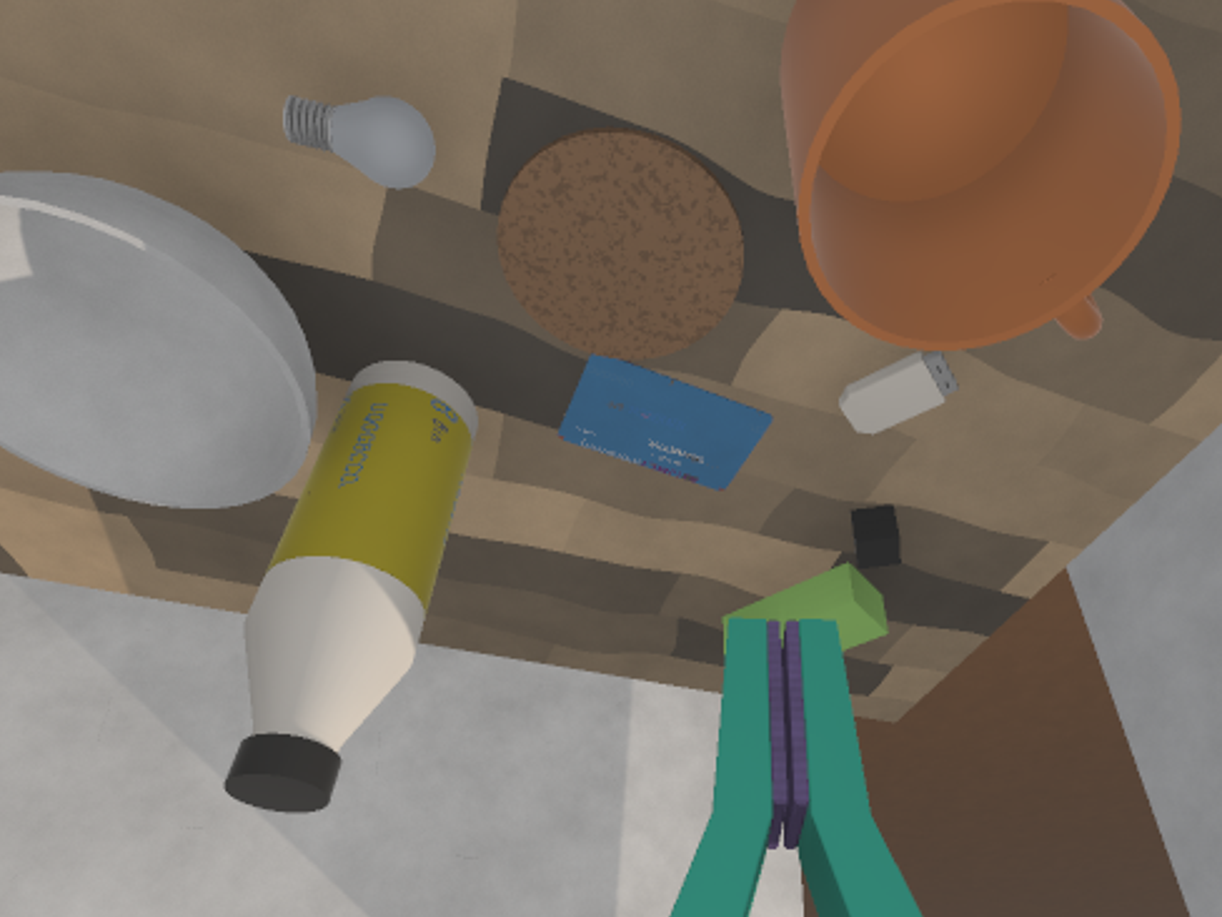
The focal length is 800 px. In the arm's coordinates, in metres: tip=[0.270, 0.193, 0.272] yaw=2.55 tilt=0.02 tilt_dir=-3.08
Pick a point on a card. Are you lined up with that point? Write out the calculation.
Card: pixel (662, 422)
Where the gripper would land: (745, 101)
Offset right in the image ≈ -0.033 m
Offset up in the image ≈ -0.135 m
Image right, in the arm's axes = (cos(yaw), sin(yaw)) = (cos(2.55), sin(2.55)) = (-0.830, 0.558)
Image up, in the arm's axes = (-sin(yaw), cos(yaw)) = (-0.558, -0.830)
Move = offset right · image right + offset up · image up = -0.033 · (-0.830, 0.558) + (-0.135) · (-0.558, -0.830) = (0.103, 0.094) m
Goal = tip + move = (0.270, 0.193) + (0.103, 0.094) = (0.373, 0.287) m
Length of the move = √(0.103² + 0.094²) = 0.139 m
Lined up (within 0.02 m)? 0.139 ≥ 0.02, so no
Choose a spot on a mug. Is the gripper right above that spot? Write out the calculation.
Mug: pixel (972, 141)
Where the gripper would land: (745, 101)
Offset right in the image ≈ 0.076 m
Offset up in the image ≈ -0.011 m
Image right, in the arm's axes = (cos(yaw), sin(yaw)) = (cos(2.55), sin(2.55)) = (-0.830, 0.558)
Image up, in the arm's axes = (-sin(yaw), cos(yaw)) = (-0.558, -0.830)
Move = offset right · image right + offset up · image up = 0.076 · (-0.830, 0.558) + (-0.011) · (-0.558, -0.830) = (-0.057, 0.052) m
Goal = tip + move = (0.270, 0.193) + (-0.057, 0.052) = (0.213, 0.245) m
Length of the move = √((-0.057)² + 0.052²) = 0.077 m
Lined up (within 0.02 m)? 0.077 ≥ 0.02, so no
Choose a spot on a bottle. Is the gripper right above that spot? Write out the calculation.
Bottle: pixel (351, 580)
Where the gripper would land: (745, 101)
Offset right in the image ≈ -0.130 m
Offset up in the image ≈ -0.106 m
Image right, in the arm's axes = (cos(yaw), sin(yaw)) = (cos(2.55), sin(2.55)) = (-0.830, 0.558)
Image up, in the arm's axes = (-sin(yaw), cos(yaw)) = (-0.558, -0.830)
Move = offset right · image right + offset up · image up = -0.130 · (-0.830, 0.558) + (-0.106) · (-0.558, -0.830) = (0.167, 0.015) m
Goal = tip + move = (0.270, 0.193) + (0.167, 0.015) = (0.437, 0.208) m
Length of the move = √(0.167² + 0.015²) = 0.168 m
Lined up (within 0.02 m)? 0.168 ≥ 0.02, so no
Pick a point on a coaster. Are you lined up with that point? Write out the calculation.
Coaster: pixel (619, 244)
Where the gripper would land: (745, 101)
Offset right in the image ≈ -0.044 m
Offset up in the image ≈ -0.048 m
Image right, in the arm's axes = (cos(yaw), sin(yaw)) = (cos(2.55), sin(2.55)) = (-0.830, 0.558)
Image up, in the arm's axes = (-sin(yaw), cos(yaw)) = (-0.558, -0.830)
Move = offset right · image right + offset up · image up = -0.044 · (-0.830, 0.558) + (-0.048) · (-0.558, -0.830) = (0.063, 0.015) m
Goal = tip + move = (0.270, 0.193) + (0.063, 0.015) = (0.333, 0.208) m
Length of the move = √(0.063² + 0.015²) = 0.065 m
Lined up (within 0.02 m)? 0.065 ≥ 0.02, so no
